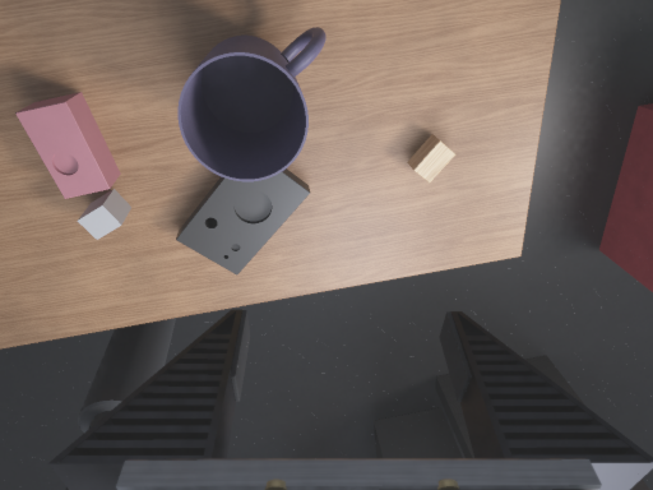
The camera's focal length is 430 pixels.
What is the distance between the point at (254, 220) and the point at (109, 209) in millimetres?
136

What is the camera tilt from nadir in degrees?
33

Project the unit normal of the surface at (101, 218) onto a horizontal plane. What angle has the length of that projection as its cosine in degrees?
90

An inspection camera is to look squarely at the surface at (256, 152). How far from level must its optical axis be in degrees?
1

